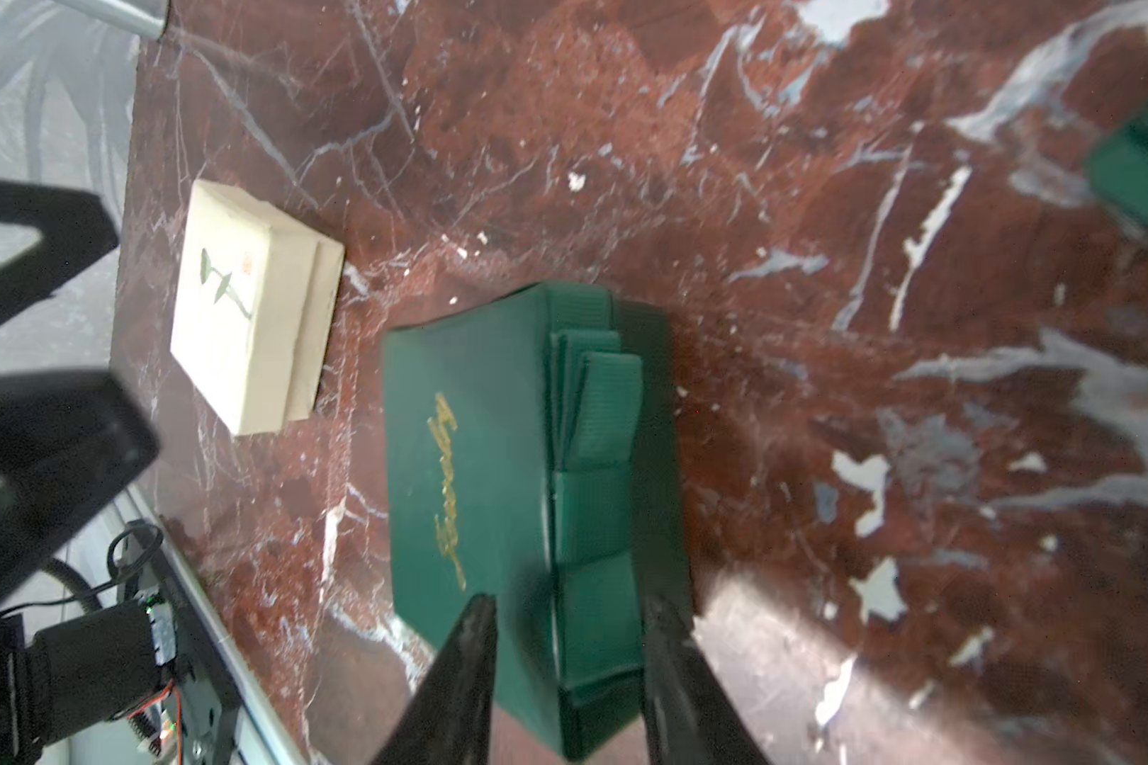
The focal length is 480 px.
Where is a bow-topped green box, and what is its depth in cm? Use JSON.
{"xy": [530, 388], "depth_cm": 9.4}
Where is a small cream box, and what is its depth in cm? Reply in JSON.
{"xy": [261, 270], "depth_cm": 19.5}
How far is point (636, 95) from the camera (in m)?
0.140
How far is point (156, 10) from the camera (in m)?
0.362
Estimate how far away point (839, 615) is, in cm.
11.0
